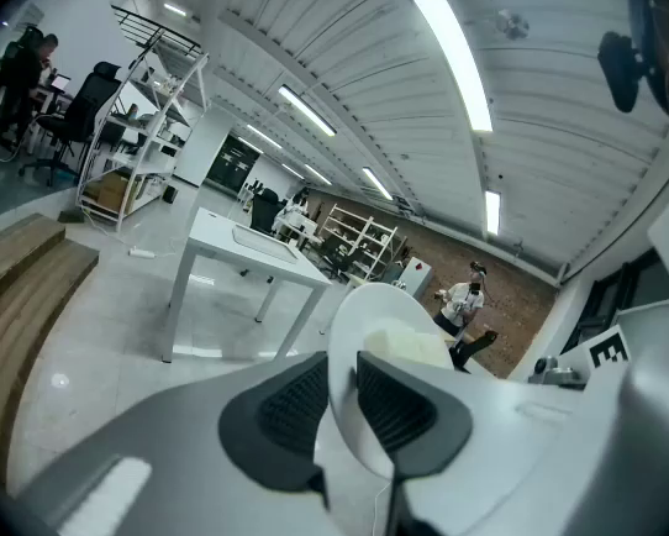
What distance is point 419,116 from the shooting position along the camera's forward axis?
1710mm

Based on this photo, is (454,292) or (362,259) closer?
(454,292)

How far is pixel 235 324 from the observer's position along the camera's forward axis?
1323 millimetres

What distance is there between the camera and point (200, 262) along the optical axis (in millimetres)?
1777

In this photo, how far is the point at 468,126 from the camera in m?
1.241

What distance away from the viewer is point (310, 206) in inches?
230.23

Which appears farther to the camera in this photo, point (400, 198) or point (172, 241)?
point (400, 198)

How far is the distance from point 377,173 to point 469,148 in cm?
250.2

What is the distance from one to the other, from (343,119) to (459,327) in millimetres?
3309

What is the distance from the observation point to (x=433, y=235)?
4161mm

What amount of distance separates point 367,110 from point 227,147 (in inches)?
176.06

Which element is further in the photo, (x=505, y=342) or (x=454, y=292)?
(x=505, y=342)

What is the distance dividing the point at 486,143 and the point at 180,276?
8.938 ft

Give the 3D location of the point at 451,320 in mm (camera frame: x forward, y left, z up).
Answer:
(1969, -1395, -639)

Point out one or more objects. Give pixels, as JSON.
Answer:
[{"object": "food", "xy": [417, 348]}, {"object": "plate", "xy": [370, 314]}]

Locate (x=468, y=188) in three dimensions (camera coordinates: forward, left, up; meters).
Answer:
(2.375, -2.077, 1.246)

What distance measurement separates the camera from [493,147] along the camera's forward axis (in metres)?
1.390

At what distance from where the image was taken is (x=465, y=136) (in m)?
1.363
